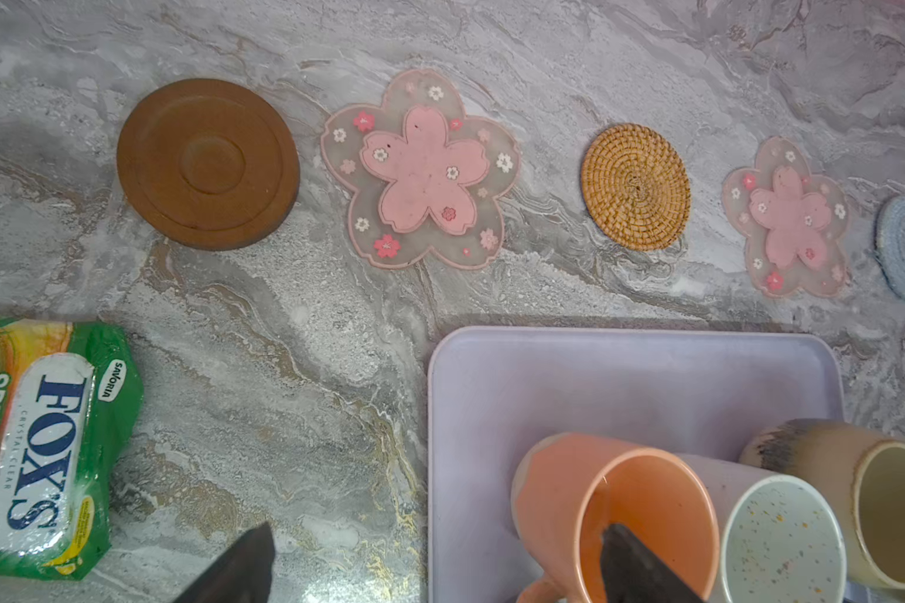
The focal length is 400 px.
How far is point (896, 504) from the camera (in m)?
0.272
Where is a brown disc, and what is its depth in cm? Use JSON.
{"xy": [209, 172], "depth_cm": 26.3}
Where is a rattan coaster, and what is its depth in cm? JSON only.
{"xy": [635, 177], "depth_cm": 34.4}
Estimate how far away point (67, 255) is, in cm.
24.5
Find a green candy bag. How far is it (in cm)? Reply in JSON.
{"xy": [10, 402], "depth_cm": 20.9}
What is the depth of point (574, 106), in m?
0.345
